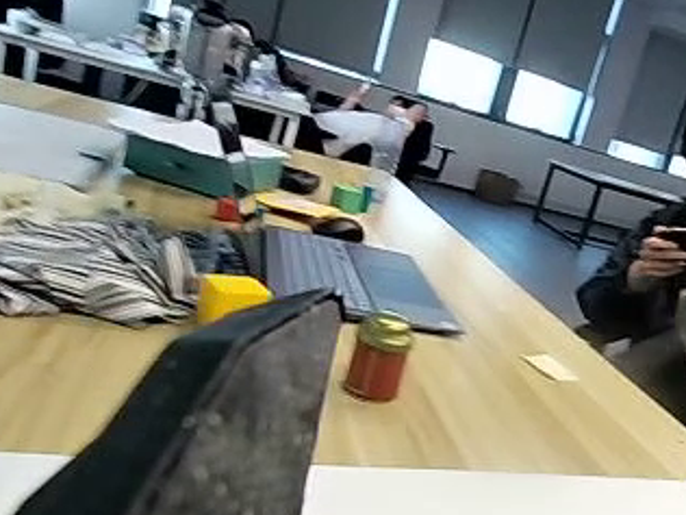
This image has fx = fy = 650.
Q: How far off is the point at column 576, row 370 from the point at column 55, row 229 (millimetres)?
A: Estimated: 601 millimetres.
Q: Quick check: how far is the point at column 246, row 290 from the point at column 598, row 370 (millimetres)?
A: My estimate is 457 millimetres.
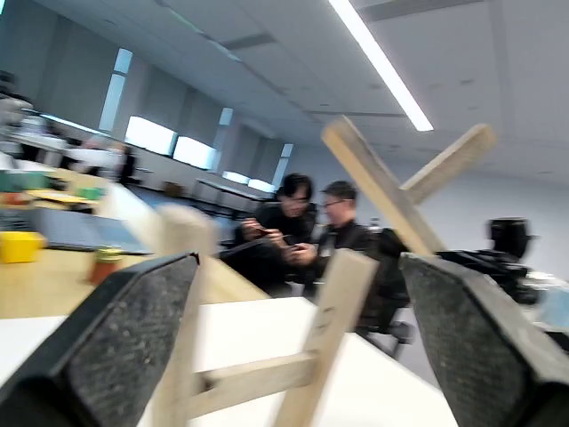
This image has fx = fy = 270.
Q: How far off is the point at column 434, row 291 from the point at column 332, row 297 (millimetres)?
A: Estimated: 158 millimetres.
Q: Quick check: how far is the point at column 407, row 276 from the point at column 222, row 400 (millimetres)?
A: My estimate is 153 millimetres.
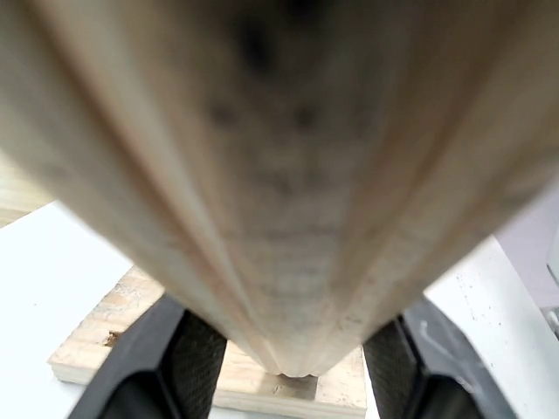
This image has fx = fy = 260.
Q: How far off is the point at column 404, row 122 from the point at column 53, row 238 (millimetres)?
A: Estimated: 426 millimetres.
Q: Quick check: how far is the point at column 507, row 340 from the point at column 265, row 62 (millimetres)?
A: My estimate is 312 millimetres.
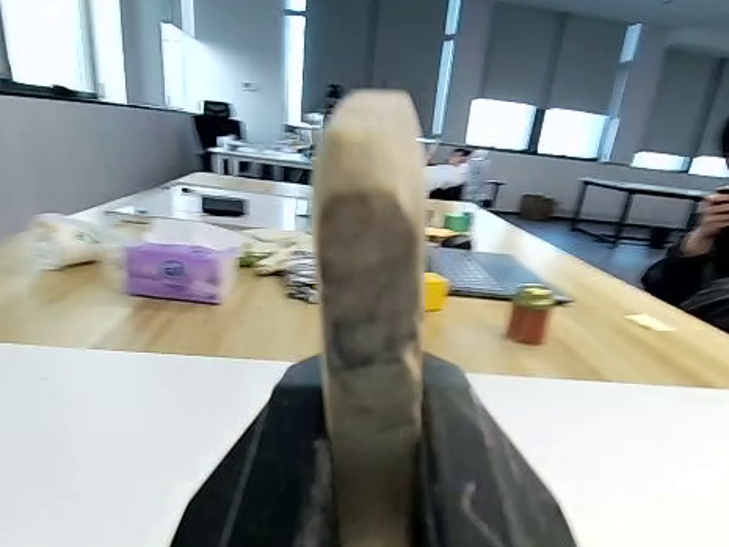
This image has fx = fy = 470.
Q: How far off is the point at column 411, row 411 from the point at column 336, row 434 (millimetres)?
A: Estimated: 11 millimetres.
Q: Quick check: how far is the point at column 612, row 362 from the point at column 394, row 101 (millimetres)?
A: My estimate is 611 millimetres.
